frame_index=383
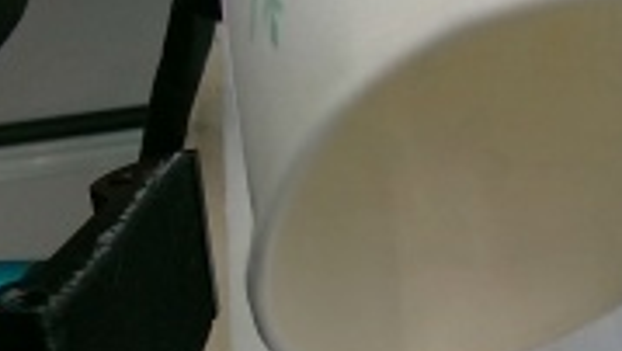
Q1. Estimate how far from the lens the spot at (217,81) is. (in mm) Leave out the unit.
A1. 358

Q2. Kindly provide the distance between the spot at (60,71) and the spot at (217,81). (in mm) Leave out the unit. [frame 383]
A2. 1548

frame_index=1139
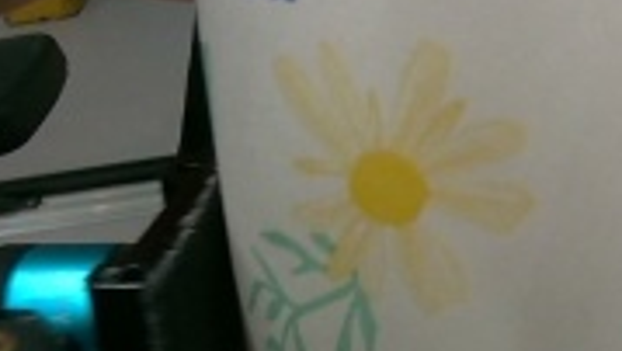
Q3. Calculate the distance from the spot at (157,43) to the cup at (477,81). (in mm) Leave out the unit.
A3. 2137

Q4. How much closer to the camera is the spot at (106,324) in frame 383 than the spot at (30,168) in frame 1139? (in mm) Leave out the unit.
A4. 1635

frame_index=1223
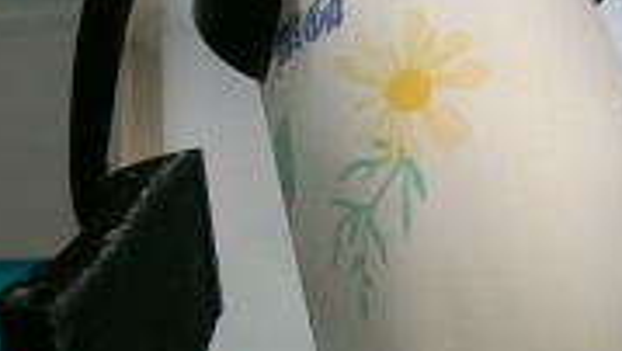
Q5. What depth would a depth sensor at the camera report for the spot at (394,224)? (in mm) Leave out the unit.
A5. 100

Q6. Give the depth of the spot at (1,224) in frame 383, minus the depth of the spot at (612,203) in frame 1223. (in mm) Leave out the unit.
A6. 1326

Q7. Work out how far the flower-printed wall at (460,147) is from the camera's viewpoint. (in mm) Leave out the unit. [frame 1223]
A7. 97

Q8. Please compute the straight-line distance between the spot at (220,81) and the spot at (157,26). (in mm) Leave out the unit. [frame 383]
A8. 1614

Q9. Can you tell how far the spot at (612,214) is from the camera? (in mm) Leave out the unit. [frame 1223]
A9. 93

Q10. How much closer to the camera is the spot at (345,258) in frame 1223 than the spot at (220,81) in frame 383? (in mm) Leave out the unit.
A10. 253

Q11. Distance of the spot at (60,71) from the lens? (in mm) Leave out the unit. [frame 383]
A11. 1810

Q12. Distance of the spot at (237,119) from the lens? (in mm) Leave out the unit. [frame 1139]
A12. 78

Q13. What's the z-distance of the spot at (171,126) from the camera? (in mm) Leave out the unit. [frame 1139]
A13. 1739

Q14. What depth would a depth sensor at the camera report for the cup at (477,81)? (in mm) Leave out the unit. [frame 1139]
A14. 63

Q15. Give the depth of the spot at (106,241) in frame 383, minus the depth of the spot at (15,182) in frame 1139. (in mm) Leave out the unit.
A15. -1568

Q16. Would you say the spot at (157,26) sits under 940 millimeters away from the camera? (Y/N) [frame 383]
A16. N

